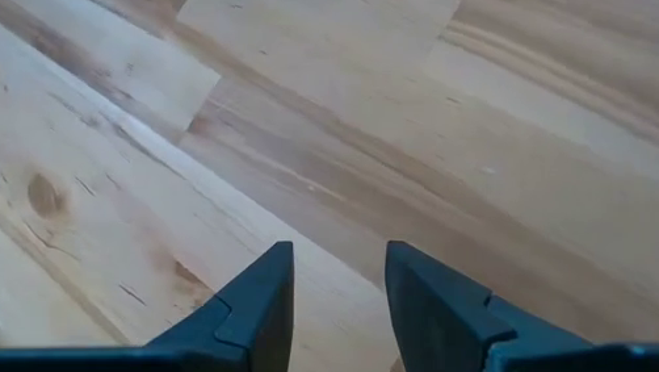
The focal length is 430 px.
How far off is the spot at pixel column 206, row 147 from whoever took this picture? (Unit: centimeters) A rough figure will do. 21 centimeters
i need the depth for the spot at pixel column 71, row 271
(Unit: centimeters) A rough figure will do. 22 centimeters
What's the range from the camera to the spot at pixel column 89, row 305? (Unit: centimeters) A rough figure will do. 21 centimeters
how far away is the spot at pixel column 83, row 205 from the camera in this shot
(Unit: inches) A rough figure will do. 9 inches
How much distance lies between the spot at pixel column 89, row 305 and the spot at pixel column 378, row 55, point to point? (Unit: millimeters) 188 millimeters
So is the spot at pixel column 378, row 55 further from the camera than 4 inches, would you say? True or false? true
